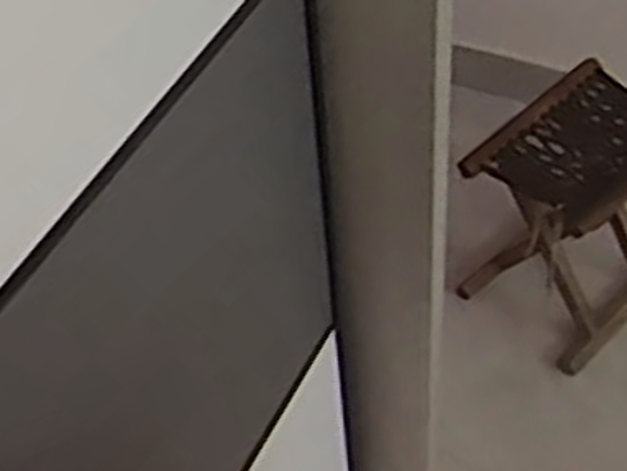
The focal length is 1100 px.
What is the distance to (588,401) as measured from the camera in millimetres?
1562

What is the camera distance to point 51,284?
1.987 feet

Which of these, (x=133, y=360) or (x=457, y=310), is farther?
(x=457, y=310)

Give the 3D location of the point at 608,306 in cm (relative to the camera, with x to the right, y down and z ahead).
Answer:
(44.6, 10.7, 167.0)

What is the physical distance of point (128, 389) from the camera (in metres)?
0.617

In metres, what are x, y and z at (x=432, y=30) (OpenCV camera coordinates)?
(0.052, -0.090, 0.492)

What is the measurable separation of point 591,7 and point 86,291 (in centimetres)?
130.6

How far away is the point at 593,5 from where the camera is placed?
172.1cm

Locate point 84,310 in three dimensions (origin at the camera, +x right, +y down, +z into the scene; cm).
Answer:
(-12.7, 4.2, 60.7)

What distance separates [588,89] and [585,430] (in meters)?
0.478

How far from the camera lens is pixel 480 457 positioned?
150.1 centimetres

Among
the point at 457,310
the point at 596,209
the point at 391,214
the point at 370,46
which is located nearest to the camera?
the point at 370,46

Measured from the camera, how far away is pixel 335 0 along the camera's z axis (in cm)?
50.8

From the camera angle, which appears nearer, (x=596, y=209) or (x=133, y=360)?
(x=133, y=360)

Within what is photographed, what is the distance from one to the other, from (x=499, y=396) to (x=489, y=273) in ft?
0.699

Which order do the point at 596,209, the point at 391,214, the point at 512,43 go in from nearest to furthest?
the point at 391,214, the point at 596,209, the point at 512,43

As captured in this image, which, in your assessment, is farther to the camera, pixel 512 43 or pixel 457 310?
pixel 512 43

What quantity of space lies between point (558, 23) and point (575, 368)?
0.571 metres

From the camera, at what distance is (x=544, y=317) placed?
1.751 m

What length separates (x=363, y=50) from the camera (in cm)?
52.1

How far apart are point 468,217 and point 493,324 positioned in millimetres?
191

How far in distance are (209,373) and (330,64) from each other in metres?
0.191

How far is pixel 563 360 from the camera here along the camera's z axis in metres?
1.606
